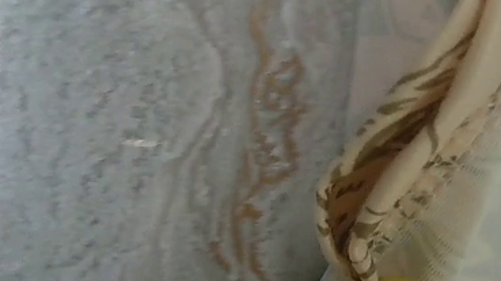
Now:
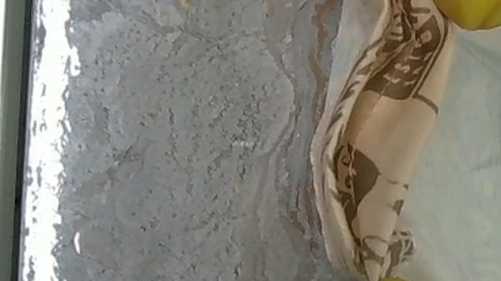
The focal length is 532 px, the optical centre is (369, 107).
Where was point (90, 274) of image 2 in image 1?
out of view
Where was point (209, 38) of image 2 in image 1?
out of view
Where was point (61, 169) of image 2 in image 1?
out of view
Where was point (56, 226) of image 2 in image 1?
out of view
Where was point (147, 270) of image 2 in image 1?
out of view
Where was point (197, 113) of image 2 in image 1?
[66, 95]
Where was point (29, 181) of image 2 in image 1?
out of view
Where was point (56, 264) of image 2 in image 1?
out of view
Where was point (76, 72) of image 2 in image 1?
out of view
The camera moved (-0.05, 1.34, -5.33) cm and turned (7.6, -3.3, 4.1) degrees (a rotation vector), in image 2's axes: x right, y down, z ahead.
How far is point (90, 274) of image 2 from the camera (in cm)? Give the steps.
Same point in image 1: out of view, so can't triangulate
Estimated depth ≈ 14.7 cm
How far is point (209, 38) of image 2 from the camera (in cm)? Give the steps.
Same point in image 1: out of view, so can't triangulate
Estimated depth ≈ 15.7 cm
